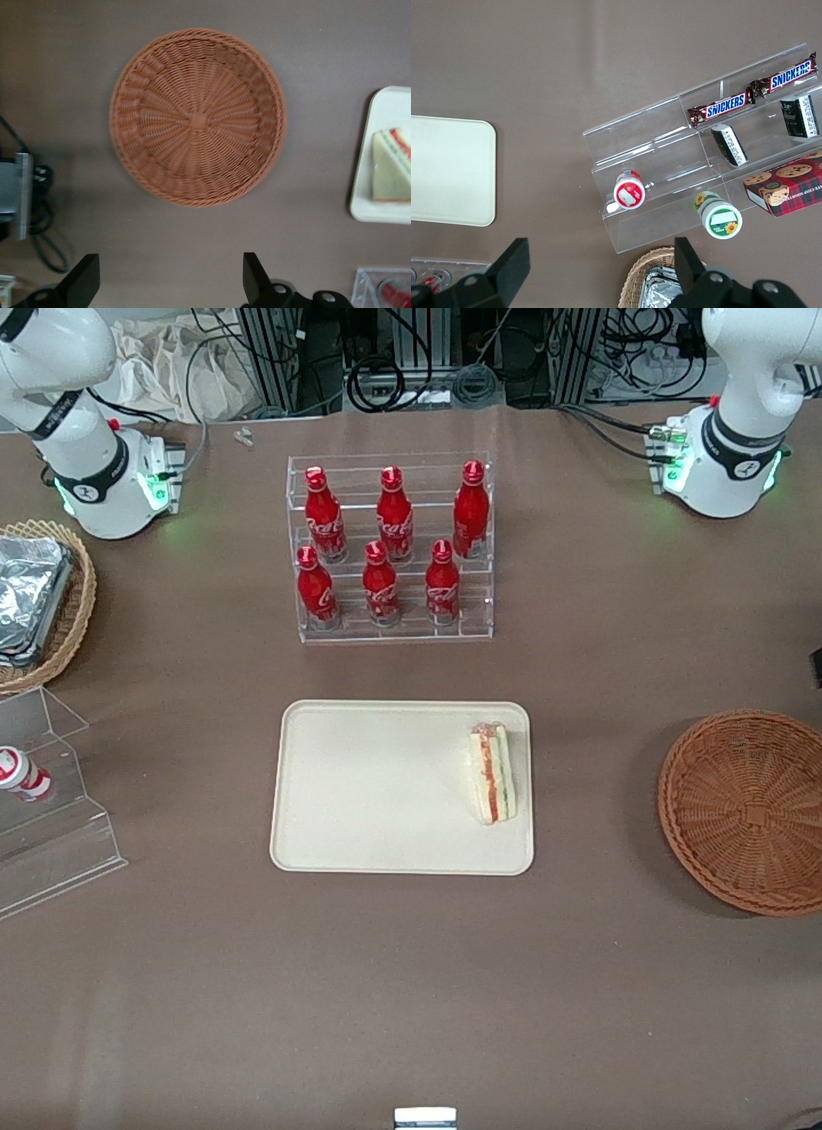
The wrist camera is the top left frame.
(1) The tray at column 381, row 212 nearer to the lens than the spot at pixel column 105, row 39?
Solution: no
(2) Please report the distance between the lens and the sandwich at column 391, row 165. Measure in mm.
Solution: 486 mm
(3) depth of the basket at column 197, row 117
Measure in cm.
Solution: 45.1 cm
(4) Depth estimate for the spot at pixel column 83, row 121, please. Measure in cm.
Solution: 45.9 cm
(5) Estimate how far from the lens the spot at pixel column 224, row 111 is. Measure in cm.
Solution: 45.1 cm
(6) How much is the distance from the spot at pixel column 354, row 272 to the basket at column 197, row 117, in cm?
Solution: 47.7 cm
